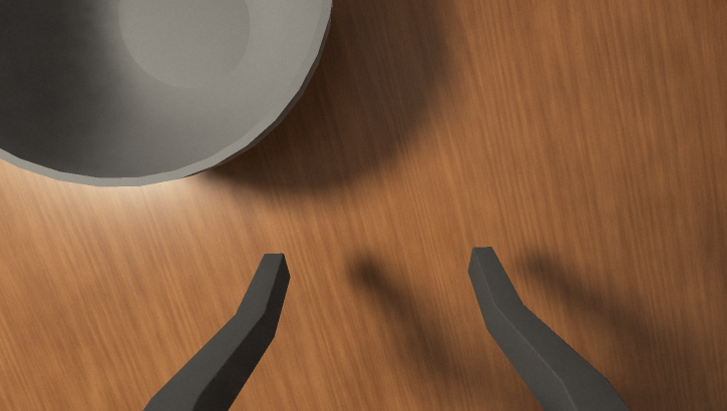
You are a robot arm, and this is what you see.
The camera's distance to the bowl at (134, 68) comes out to 16cm.
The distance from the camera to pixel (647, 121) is 16cm.
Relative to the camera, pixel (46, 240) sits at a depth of 17cm.
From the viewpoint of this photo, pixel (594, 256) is 16cm away.
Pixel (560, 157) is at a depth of 16cm.
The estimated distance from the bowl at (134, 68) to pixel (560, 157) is 21cm.
